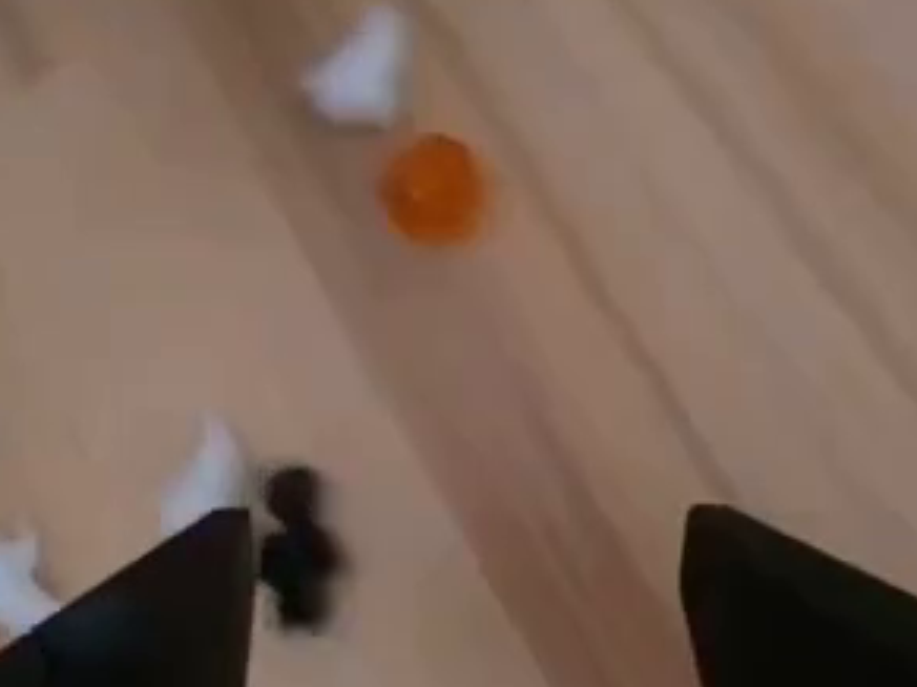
is the orange rounded decoration too wide for a gripper opening of 11 mm?
yes
In the robot's view, is the white ghost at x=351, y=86 wider than 50 mm?
no
When the orange rounded decoration is moved to the white ghost, is the motion up or down in the image?
up
